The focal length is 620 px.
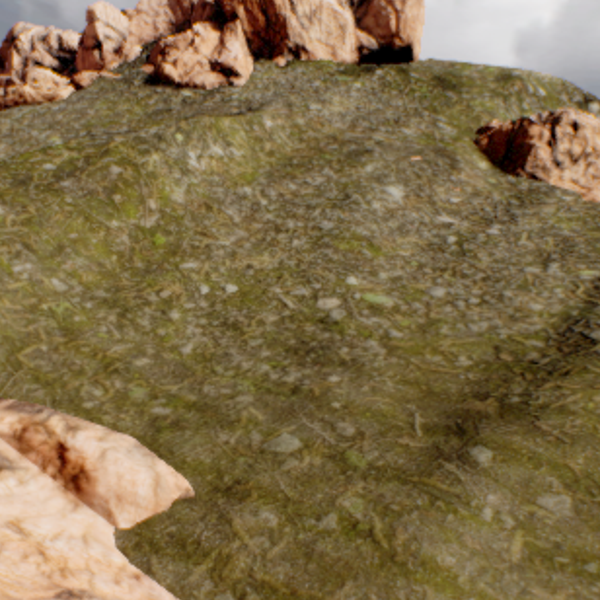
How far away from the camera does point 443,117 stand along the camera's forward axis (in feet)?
225

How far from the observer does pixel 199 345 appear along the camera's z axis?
29.6 m

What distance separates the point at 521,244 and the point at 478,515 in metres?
26.9

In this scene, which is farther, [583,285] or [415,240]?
[415,240]

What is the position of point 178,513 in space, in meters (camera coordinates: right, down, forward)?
(-3.79, 6.59, 18.36)

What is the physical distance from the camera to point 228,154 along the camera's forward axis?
51341 millimetres

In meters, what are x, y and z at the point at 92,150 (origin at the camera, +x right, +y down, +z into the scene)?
(-15.15, -10.65, 44.83)

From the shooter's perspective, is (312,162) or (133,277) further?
(312,162)

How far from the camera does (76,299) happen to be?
3158 cm

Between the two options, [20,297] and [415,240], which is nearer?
[20,297]

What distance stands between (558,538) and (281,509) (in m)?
7.89

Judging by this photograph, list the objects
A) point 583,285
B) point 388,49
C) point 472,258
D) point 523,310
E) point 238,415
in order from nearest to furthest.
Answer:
1. point 238,415
2. point 523,310
3. point 583,285
4. point 472,258
5. point 388,49

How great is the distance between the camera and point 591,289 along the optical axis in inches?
1389

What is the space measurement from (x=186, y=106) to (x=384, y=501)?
60.7m

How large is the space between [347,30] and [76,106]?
114 ft

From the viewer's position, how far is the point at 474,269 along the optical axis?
38866 mm

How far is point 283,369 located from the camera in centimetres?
2771

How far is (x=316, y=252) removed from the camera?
39.8 m

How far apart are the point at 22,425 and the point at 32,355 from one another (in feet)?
28.2

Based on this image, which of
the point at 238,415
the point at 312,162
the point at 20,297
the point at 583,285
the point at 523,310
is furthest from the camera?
the point at 312,162

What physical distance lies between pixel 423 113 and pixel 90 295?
47653mm

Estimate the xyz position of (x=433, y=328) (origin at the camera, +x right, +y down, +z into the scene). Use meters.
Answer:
(6.39, 1.52, 31.69)

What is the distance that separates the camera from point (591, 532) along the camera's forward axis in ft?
60.5
